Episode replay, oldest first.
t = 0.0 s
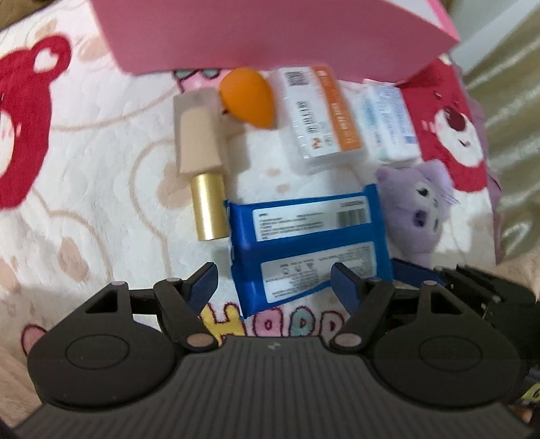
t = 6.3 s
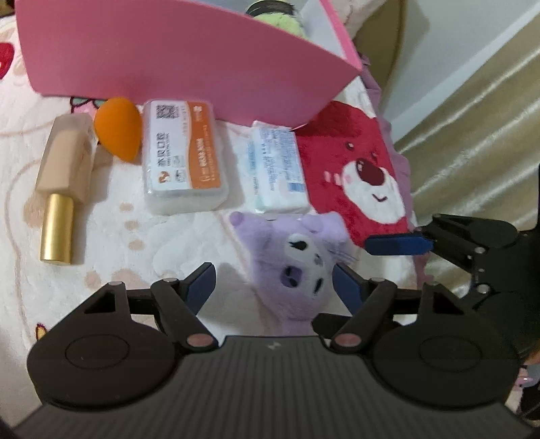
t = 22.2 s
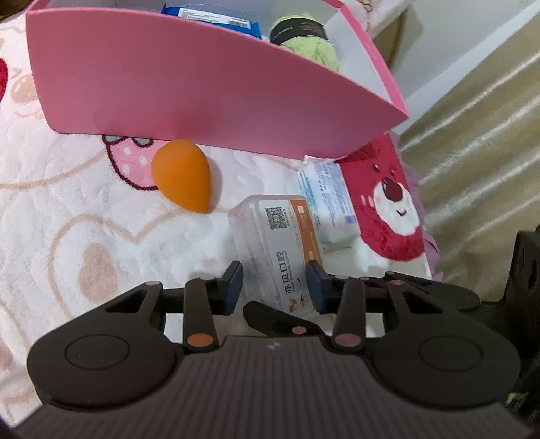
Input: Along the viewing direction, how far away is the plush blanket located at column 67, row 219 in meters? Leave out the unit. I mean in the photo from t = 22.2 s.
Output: 0.124
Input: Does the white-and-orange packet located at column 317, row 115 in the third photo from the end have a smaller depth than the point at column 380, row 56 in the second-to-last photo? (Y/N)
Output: Y
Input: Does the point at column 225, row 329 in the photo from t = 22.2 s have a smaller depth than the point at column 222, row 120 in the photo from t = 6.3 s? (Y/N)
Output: Y
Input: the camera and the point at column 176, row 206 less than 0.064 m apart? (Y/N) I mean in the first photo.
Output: N
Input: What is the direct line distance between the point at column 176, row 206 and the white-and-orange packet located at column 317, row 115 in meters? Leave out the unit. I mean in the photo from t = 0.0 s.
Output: 0.112
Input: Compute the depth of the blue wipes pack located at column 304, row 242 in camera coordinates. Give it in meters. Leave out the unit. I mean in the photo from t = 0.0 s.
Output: 0.161
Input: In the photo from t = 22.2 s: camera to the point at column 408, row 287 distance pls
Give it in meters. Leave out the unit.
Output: 0.089
